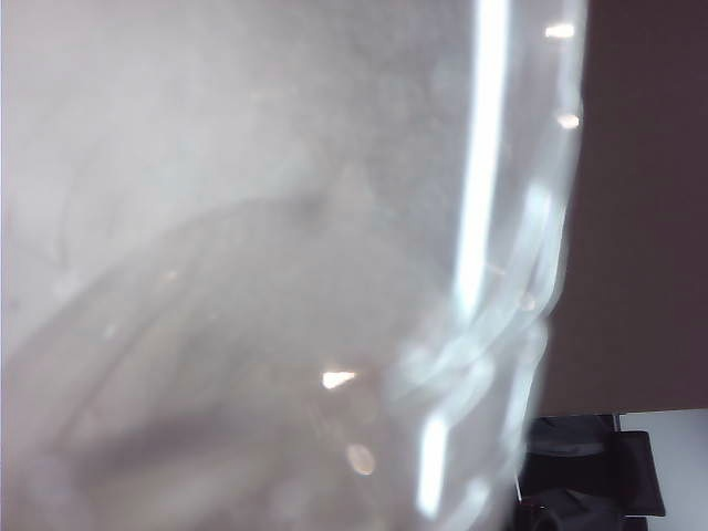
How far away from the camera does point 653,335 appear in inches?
19.12

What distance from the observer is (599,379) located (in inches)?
20.05

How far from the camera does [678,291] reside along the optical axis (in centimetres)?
47.1

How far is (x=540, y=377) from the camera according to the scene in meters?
0.528

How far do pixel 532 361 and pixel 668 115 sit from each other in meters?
0.256

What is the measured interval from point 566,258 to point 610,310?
6.6cm

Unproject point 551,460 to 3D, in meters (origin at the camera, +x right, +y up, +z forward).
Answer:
(0.796, -0.820, 2.107)

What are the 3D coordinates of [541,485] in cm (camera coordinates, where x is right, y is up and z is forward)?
(73.4, -89.6, 204.8)

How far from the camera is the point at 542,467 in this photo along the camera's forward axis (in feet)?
6.896

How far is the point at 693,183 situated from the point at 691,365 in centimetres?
17.9

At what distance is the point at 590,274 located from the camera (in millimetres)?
481

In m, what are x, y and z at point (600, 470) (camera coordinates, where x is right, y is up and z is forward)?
(0.945, -0.815, 1.992)

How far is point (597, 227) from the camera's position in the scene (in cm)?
46.7

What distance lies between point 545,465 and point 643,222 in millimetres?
1929

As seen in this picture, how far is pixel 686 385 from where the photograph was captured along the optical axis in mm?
496

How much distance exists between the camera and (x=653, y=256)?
0.465m
